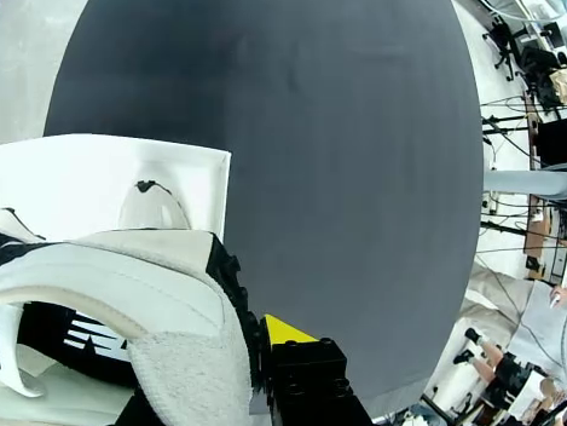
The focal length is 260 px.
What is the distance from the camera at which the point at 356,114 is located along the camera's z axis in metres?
0.410

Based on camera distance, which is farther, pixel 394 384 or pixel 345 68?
pixel 394 384

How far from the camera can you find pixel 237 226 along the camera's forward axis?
369 millimetres

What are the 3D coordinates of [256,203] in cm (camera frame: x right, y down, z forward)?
(-3.9, -1.3, 37.5)

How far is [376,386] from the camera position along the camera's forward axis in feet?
1.659

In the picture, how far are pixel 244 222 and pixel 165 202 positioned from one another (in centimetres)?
12.2

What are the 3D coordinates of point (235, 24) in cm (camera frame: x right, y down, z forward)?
(-6.7, -31.6, 33.8)

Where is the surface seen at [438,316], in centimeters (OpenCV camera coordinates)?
(41.4, 25.9, 53.8)

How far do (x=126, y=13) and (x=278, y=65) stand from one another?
29.3cm

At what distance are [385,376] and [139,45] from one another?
86.1 cm

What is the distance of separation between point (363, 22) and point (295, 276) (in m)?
0.519

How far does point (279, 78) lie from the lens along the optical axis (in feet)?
1.205

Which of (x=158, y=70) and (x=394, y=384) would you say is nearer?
(x=158, y=70)

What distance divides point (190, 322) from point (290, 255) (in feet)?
1.094

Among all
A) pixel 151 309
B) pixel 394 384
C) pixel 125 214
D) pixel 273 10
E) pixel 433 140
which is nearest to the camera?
pixel 151 309

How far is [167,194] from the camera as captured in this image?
299 mm

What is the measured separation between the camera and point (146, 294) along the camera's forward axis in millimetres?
68

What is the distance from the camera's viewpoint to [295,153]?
1.262 ft

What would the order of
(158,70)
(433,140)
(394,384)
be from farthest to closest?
(394,384) > (433,140) > (158,70)

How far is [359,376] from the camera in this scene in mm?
480

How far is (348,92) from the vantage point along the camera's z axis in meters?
0.403

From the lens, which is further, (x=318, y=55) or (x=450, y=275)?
(x=450, y=275)

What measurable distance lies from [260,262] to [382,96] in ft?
1.228
